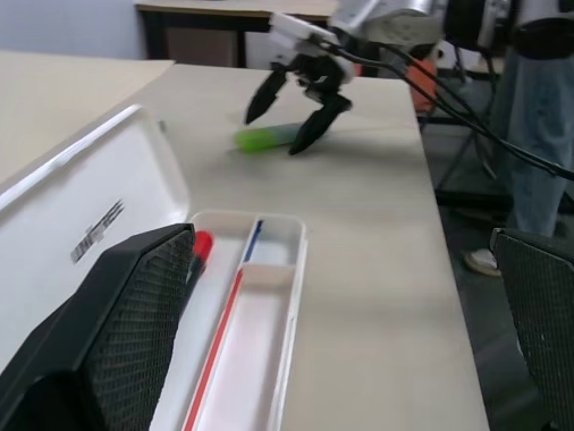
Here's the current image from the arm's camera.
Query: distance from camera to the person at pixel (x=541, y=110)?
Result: About 99.5 cm from the camera.
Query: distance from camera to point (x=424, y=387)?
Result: About 24.0 cm from the camera.
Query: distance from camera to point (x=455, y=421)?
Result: About 22.2 cm from the camera.
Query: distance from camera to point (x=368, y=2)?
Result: About 42.9 cm from the camera.
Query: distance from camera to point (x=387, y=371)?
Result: About 24.8 cm from the camera.
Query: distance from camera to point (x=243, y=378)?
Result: About 24.3 cm from the camera.
